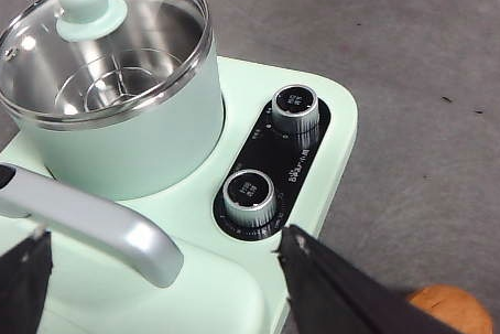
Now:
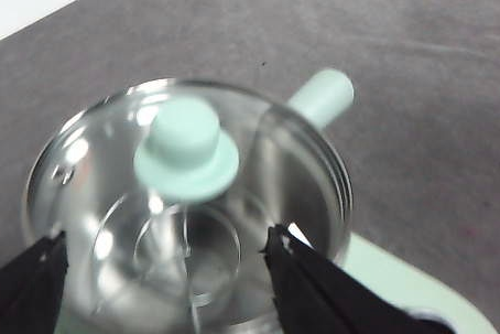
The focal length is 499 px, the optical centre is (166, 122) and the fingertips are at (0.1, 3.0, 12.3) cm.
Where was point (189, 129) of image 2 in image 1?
out of view
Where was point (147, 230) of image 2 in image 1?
[92, 90]
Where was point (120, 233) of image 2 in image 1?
[79, 103]
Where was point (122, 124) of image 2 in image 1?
[54, 21]
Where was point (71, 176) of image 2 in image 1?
[19, 51]
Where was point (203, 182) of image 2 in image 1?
[104, 26]
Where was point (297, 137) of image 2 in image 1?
out of view
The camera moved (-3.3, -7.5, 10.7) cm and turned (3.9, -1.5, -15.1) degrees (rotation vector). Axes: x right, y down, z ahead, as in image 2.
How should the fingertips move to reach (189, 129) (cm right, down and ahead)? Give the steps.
In image 1: out of view, so can't triangulate
Depth ≈ 21.9 cm
Right of the camera = (x - centre x) * depth / focal length = (189 - 166) * 21.9 / 499 = 1.0 cm
Down from the camera = (y - centre y) * depth / focal length = (129 - 122) * 21.9 / 499 = 0.3 cm
Offset = (right, down, depth) - fingertips = (1.0, 0.3, 21.9) - (0.1, 3.0, 12.3) = (0.9, -2.7, 9.6) cm
Between the fingers? no
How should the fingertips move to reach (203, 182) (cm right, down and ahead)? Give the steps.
In image 1: (104, 26)
Lens distortion: small
With the camera's turn undone = (104, 26) rotated by (-3.9, 1.5, 15.1) degrees = (140, 50)
Disparity in y = 50 - 182 = -132 px
Pixels from centre = 50 - 122 = -72 px
Depth = (focal length * move down - pixels from centre * move ahead) / disparity = (499 * (-7.5) - (-72) * 10.7) / (-132) = (-3742.5 - (-770.4)) / (-132) = -2972.1 / (-132) = 22.5 cm
Right of the camera = (x - centre x) * depth / focal length = (203 - 166) * 22.5 / 499 = 1.7 cm
Down from the camera = (y - centre y) * depth / focal length = (182 - 122) * 22.5 / 499 = 2.7 cm
Offset = (right, down, depth) - fingertips = (1.7, 2.7, 22.5) - (0.1, 3.0, 12.3) = (1.6, -0.3, 10.2) cm
Between the fingers? no
